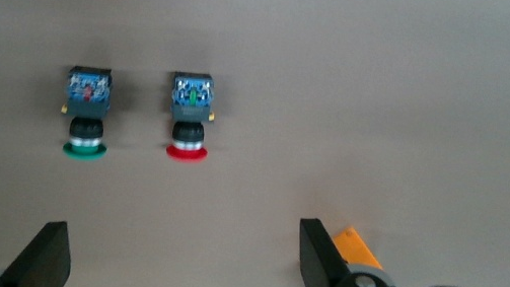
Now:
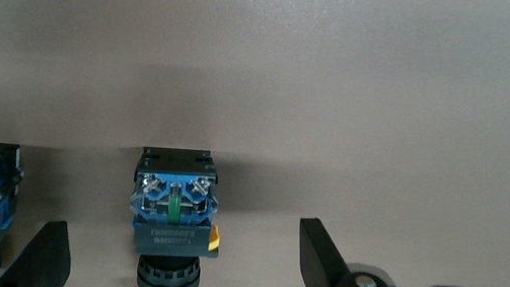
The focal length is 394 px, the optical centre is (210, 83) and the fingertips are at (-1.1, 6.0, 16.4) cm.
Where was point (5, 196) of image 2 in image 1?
[109, 91]
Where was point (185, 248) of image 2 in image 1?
[197, 118]
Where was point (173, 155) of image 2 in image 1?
[191, 74]
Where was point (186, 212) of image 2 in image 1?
[198, 100]
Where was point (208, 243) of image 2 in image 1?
[208, 116]
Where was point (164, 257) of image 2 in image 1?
[187, 122]
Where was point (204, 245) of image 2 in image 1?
[206, 117]
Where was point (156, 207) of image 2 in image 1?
[184, 97]
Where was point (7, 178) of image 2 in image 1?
[109, 83]
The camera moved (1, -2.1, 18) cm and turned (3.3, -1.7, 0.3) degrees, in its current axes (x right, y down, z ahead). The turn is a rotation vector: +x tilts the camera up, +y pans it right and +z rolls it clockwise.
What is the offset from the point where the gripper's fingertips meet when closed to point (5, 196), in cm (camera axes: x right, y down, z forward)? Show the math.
In image 1: (109, 91)
Lens distortion: small
With the camera's turn undone = (109, 91) rotated by (-3.3, 1.7, -0.3) degrees = (121, 114)
Disparity in x = 121 − 5 = 116 px
Pixels from centre = 121 − 210 = -89 px
Depth = (focal length × move right − pixels from centre × move ahead) / disparity = (394 × 1 − (-89) × 18) / 116 = (394 − (-1602)) / 116 = 1996 / 116 = 17.2 cm
Right of the camera = (x − centre x) × depth / focal length = (5 − 210) × 17.2 / 394 = -8.9 cm
Down from the camera = (y − centre y) × depth / focal length = (196 − 83) × 17.2 / 394 = 4.9 cm
From the fingertips = (right, down, depth) − fingertips = (-8.9, 4.9, 17.2) − (-1.1, 6.0, 16.4) = (-7.8, -1.1, 0.8) cm
Between the fingers? no
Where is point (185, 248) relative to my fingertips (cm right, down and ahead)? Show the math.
In image 1: (197, 118)
Lens distortion: small
With the camera's turn undone = (197, 118) rotated by (-3.3, 1.7, -0.3) degrees = (209, 141)
Disparity in y = 141 − 248 = -107 px
Pixels from centre = 141 − 83 = 58 px
Depth = (focal length × move down − pixels from centre × move ahead) / disparity = (394 × (-2.1) − 58 × 18) / (-107) = (-827.4 − 1044) / (-107) = -1871.4 / (-107) = 17.5 cm
Right of the camera = (x − centre x) × depth / focal length = (185 − 210) × 17.5 / 394 = -1.1 cm
Down from the camera = (y − centre y) × depth / focal length = (248 − 83) × 17.5 / 394 = 7.3 cm
From the fingertips = (right, down, depth) − fingertips = (-1.1, 7.3, 17.5) − (-1.1, 6.0, 16.4) = (0.0, 1.3, 1.1) cm
Between the fingers? maybe
